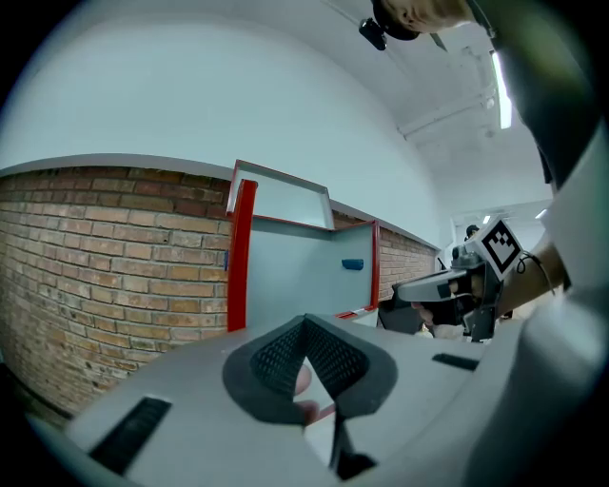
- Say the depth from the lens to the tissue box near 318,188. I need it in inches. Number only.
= Can't see any tissue box.
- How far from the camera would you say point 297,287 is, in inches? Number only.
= 15.9
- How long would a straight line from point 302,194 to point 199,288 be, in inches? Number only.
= 20.1
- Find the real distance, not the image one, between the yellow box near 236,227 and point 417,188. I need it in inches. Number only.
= Yellow box not visible.
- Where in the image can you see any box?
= 286,277
